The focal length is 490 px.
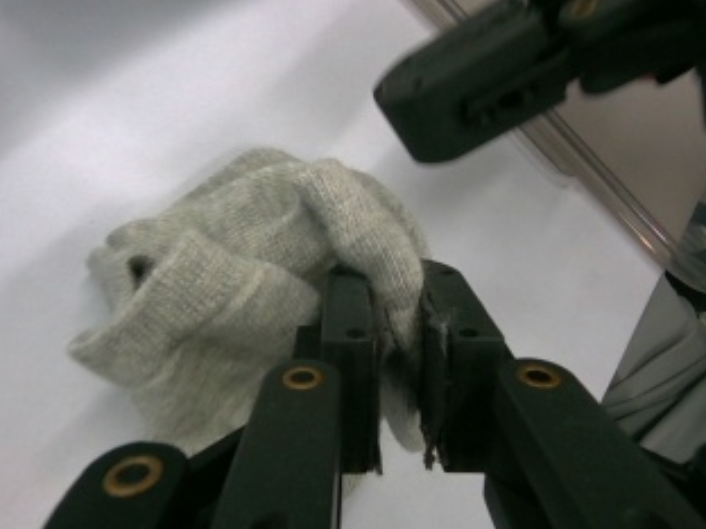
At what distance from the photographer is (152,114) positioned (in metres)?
0.148

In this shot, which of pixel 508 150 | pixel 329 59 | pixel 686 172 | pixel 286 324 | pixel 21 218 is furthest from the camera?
pixel 686 172

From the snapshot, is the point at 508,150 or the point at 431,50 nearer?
the point at 431,50

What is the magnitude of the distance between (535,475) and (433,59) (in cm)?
9.3

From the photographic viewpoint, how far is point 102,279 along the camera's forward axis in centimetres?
12.6

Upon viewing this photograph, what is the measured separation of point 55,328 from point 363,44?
142 millimetres

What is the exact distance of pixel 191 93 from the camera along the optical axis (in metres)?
0.154

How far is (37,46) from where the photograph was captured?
0.456 feet

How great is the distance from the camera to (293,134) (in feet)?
0.544

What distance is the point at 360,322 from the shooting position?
0.269 feet

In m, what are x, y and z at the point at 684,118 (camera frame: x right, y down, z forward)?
(0.164, -0.072, 0.242)

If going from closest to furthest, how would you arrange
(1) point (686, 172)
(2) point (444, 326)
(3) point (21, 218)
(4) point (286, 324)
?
1. (2) point (444, 326)
2. (4) point (286, 324)
3. (3) point (21, 218)
4. (1) point (686, 172)

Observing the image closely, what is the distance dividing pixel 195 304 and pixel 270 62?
105mm

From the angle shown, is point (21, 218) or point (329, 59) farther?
point (329, 59)

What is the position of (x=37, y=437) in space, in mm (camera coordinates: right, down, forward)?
(-78, 43, 119)

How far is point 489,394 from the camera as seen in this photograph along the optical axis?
0.075 m

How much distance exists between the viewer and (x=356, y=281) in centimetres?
9.7

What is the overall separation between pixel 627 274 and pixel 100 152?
21.0 cm

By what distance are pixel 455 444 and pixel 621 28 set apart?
0.087 m

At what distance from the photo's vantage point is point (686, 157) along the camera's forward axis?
0.235m

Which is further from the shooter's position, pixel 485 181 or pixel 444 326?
pixel 485 181

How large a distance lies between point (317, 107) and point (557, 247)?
112 mm

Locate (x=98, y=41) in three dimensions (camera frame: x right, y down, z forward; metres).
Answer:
(-0.077, -0.067, 0.146)
